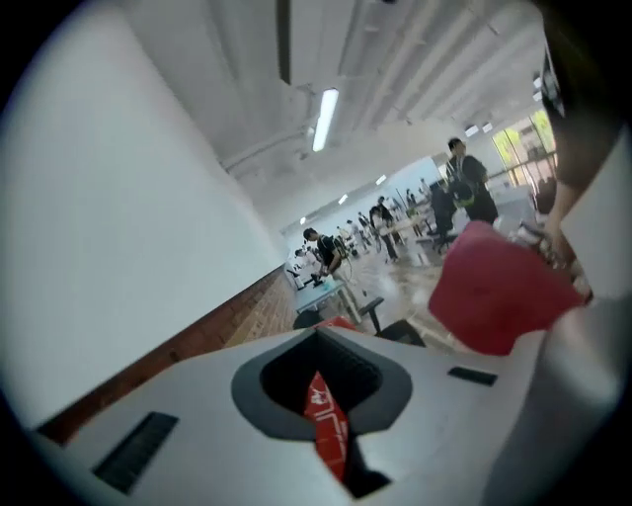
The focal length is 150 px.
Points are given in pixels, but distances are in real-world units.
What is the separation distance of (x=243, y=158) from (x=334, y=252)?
6.423 ft

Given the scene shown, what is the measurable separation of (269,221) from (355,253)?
2499 millimetres

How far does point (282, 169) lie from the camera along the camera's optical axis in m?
2.82

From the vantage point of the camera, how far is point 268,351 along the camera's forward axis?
0.07m

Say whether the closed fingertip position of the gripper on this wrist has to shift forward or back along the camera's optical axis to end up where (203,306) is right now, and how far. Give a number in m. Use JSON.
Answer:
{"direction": "forward", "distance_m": 0.192}

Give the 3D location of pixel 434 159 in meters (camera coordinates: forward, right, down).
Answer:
(3.358, 3.782, -2.959)

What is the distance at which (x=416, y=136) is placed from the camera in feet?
9.54

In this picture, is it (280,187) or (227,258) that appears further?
(280,187)

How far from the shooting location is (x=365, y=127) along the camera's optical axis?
106.83 inches

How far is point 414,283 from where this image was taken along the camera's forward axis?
2215 mm

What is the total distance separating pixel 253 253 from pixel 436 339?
6.468 ft

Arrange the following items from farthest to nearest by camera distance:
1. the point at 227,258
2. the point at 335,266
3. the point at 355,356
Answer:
the point at 335,266
the point at 227,258
the point at 355,356

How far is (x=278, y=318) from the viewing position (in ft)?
3.93

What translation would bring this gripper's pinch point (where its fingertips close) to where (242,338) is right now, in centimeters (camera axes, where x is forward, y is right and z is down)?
(47.1, -32.9, 32.8)

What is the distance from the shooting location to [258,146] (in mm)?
1546

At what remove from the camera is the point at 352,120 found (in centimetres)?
252.3

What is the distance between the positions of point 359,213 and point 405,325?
3619 mm

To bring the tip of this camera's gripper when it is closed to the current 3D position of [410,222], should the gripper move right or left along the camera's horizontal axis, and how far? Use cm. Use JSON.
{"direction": "right", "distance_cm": 216.1}

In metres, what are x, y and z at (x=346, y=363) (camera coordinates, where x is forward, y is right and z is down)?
(0.071, 0.018, 0.061)

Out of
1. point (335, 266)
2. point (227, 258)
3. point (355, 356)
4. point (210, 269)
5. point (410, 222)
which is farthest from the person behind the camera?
point (410, 222)

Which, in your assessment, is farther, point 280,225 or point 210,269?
point 280,225

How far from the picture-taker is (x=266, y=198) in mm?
3120

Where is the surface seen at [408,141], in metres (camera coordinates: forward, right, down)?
(2.974, 2.529, -3.010)

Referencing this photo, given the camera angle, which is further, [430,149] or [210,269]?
[430,149]

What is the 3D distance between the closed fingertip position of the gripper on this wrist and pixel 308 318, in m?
1.16

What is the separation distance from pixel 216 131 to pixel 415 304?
11.339 feet

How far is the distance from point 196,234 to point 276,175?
9.771 ft
